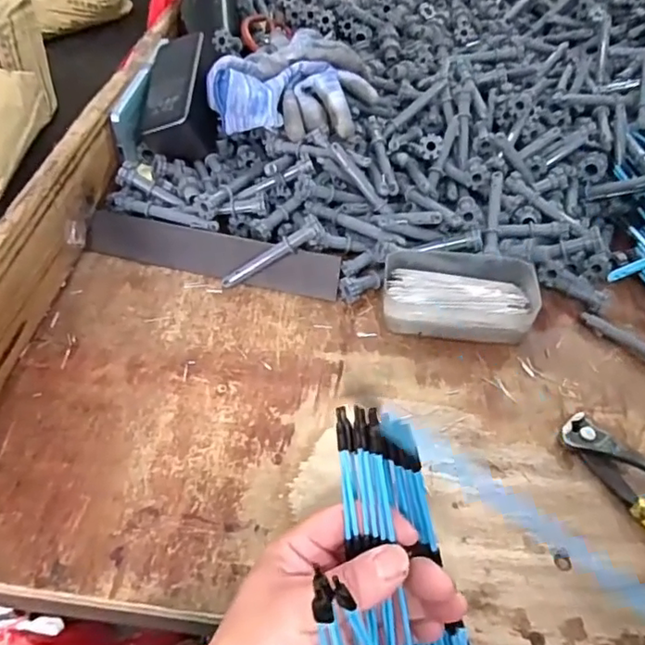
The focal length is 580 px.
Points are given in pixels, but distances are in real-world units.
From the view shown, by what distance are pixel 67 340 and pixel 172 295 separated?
0.291 feet

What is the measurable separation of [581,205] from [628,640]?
14.90 inches

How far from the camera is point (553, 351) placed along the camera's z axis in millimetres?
460

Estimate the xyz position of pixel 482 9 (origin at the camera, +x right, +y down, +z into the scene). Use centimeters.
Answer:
(20.2, -39.6, 73.8)

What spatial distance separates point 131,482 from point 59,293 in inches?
7.49

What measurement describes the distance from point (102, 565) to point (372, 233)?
1.039 feet

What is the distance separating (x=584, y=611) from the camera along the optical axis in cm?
33.5

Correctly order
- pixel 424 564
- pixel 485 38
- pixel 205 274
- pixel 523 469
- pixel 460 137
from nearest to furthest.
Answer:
pixel 424 564, pixel 523 469, pixel 205 274, pixel 460 137, pixel 485 38

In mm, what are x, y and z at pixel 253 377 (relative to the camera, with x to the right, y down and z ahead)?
(-51, 41, 434)

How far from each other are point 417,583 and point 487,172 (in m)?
0.38

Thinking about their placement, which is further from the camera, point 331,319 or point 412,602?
point 331,319

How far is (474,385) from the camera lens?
0.43 m

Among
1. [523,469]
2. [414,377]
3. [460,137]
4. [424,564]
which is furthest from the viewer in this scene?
[460,137]

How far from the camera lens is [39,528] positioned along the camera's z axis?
351 mm

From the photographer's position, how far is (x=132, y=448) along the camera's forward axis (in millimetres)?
390

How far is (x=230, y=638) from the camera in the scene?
0.25 metres

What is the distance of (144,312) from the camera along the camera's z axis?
0.47m

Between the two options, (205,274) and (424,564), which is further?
(205,274)

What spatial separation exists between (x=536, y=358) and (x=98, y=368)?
33.3 centimetres

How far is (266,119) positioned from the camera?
52.7cm

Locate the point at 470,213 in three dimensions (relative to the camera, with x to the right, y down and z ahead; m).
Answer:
(0.125, -0.092, 0.492)

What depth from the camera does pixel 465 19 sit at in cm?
71.3
